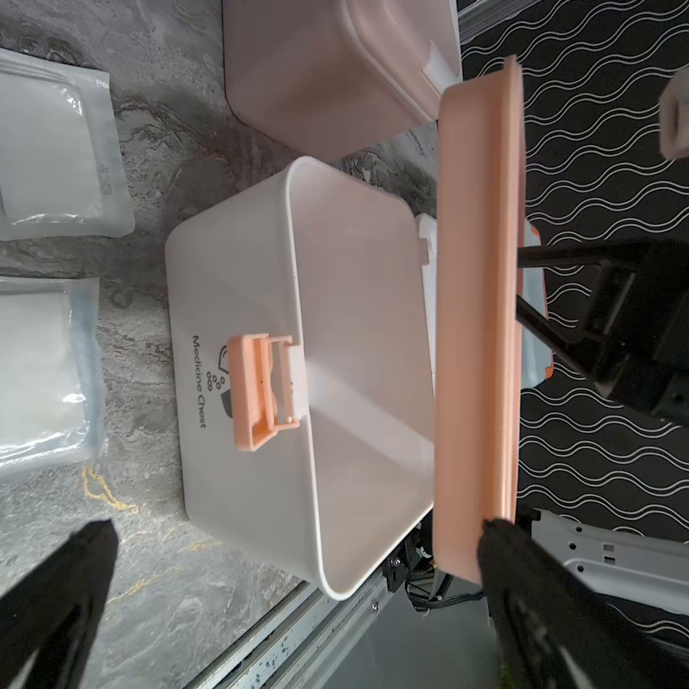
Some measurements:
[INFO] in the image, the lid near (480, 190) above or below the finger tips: above
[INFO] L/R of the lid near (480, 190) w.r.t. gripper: right
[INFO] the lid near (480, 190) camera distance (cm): 16.1
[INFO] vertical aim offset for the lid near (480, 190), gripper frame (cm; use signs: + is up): 6.3
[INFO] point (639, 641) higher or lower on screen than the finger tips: lower
